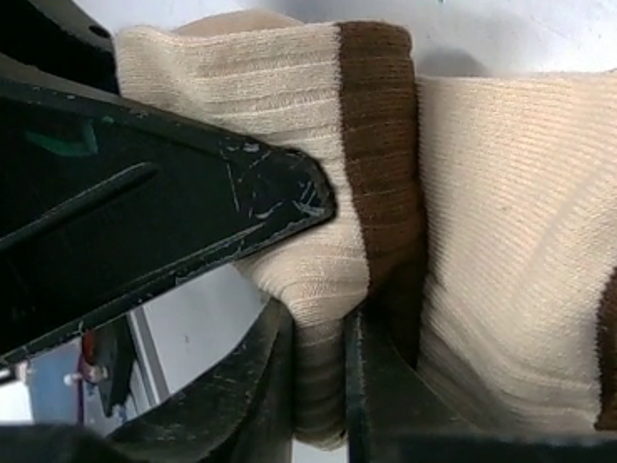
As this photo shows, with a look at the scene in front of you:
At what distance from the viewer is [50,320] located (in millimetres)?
154

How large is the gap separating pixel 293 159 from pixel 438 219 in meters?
0.031

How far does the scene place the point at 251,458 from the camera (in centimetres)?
9.0

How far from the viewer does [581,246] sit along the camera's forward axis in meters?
0.092

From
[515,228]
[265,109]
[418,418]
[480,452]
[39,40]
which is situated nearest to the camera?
[480,452]

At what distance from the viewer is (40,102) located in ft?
0.432

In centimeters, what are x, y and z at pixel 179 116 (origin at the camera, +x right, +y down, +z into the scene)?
(-2.6, -2.4, 13.6)

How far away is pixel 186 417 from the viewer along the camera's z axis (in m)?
0.081

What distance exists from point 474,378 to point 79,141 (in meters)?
0.092

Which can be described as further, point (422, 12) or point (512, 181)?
point (422, 12)

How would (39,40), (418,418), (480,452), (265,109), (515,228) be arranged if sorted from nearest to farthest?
(480,452) → (418,418) → (515,228) → (265,109) → (39,40)

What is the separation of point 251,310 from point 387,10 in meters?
0.123

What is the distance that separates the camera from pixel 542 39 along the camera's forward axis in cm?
11.5

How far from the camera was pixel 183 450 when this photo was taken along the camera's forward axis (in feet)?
0.219

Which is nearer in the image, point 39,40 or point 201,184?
point 201,184

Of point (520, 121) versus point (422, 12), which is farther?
point (422, 12)

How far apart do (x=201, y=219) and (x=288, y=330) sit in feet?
0.094

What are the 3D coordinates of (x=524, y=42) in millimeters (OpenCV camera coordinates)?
(40, -35, 119)

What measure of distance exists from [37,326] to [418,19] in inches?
4.38

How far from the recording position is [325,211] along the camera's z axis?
129 millimetres

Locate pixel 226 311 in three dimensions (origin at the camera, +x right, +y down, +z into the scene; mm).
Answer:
(-32, 32, 263)

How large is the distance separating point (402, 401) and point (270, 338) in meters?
0.036

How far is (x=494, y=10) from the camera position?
4.93 inches
